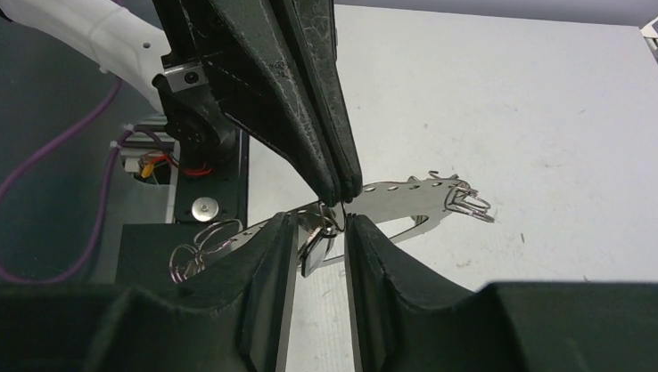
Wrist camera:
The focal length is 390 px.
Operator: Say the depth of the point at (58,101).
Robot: 47.5 cm.
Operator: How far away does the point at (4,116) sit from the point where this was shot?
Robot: 45.8 cm.
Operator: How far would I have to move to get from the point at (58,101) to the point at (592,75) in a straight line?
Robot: 79.9 cm.
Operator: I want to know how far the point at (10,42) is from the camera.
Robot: 49.7 cm.
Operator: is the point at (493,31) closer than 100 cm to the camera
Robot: Yes.
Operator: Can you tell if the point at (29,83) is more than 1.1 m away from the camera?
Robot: No.
